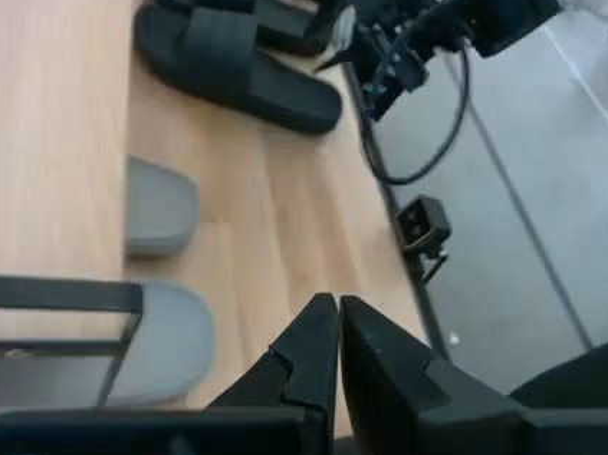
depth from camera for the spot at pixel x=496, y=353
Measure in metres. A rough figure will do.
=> About 1.80 metres
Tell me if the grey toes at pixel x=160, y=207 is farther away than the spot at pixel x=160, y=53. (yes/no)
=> No
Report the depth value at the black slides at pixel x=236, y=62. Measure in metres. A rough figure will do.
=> About 0.45 metres
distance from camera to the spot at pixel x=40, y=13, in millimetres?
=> About 244 millimetres
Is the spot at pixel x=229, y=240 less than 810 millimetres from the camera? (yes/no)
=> Yes
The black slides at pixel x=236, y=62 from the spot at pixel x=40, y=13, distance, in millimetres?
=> About 219 millimetres
